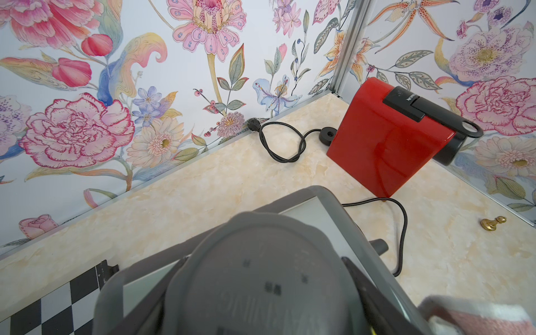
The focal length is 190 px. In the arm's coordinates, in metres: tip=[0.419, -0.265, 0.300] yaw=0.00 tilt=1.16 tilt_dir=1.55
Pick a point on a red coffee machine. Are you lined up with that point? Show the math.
Red coffee machine: pixel (395, 130)
Where the gripper would land if lowered straight down: (265, 269)
Gap right in the image ≈ 0.260 m
Gap up in the image ≈ 0.255 m
Image right, in the arm's axes = (cos(yaw), sin(yaw)) = (cos(0.00), sin(0.00)) = (1.000, 0.000)
Image up, in the arm's axes = (-sin(yaw), cos(yaw)) = (0.000, 1.000)
Move = gap right × image right + gap up × image up = 0.260 × (1.000, 0.000) + 0.255 × (0.000, 1.000) = (0.260, 0.255) m
Target = tip + move = (0.419, -0.265) + (0.260, 0.255) = (0.679, -0.010) m
Length of the move = √(0.260² + 0.255²) = 0.364 m
Lined up (within 0.02 m)? 0.364 ≥ 0.02, so no
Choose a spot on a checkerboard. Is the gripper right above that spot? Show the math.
Checkerboard: pixel (60, 314)
Where the gripper would land if lowered straight down: (265, 269)
Gap right in the image ≈ -0.290 m
Gap up in the image ≈ -0.006 m
Image right, in the arm's axes = (cos(yaw), sin(yaw)) = (cos(0.00), sin(0.00)) = (1.000, 0.000)
Image up, in the arm's axes = (-sin(yaw), cos(yaw)) = (0.000, 1.000)
Move = gap right × image right + gap up × image up = -0.290 × (1.000, 0.000) + (-0.006) × (0.000, 1.000) = (-0.290, -0.006) m
Target = tip + move = (0.419, -0.265) + (-0.290, -0.006) = (0.129, -0.271) m
Length of the move = √((-0.290)² + (-0.006)²) = 0.290 m
Lined up (within 0.02 m)? 0.290 ≥ 0.02, so no
